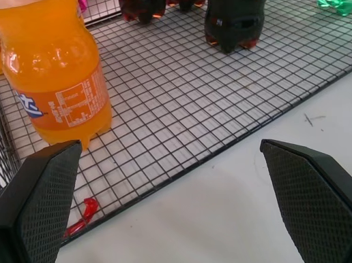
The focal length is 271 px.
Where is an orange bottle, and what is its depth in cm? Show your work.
Location: (48, 61)
Opposite edges: (3, 68), (86, 28)
Size in the image = √((86 − 3)² + (68 − 28)²) = 92 px
True size ≈ 5.9 cm
Depth = focal length × true size ÷ size in the image = 271 × 5.9 ÷ 92 = 17.4 cm
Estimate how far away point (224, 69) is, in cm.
26.9
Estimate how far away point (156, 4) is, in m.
0.326
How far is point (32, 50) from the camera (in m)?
0.155
